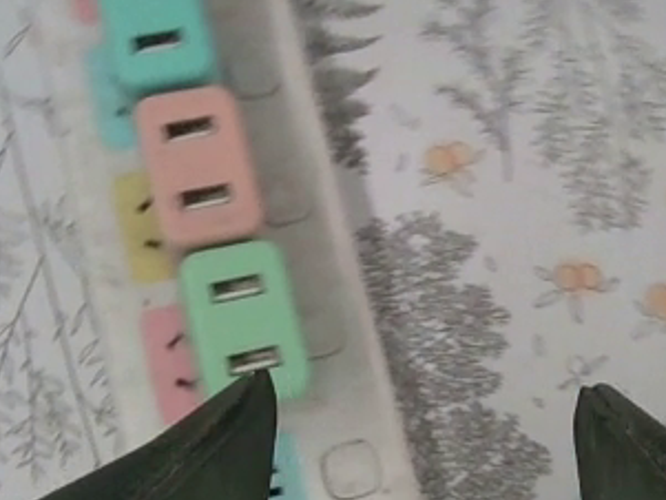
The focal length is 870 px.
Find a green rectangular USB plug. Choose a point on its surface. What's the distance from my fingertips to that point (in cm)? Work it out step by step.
Where the fingertips would meet: pixel (423, 400), depth ≈ 14.9 cm
Green rectangular USB plug: pixel (244, 326), depth ≈ 20.7 cm
Forward = object depth - fingertip depth = 20.7 - 14.9 = 5.8 cm
Right of the fingertips ≈ -4.3 cm
Down from the fingertips ≈ -1.0 cm
Distance = √(forward² + right² + down²) = √(5.8² + (-4.3)² + (-1.0)²) = 7.3 cm
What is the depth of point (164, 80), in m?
0.217
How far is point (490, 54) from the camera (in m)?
0.324
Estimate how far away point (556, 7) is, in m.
0.335
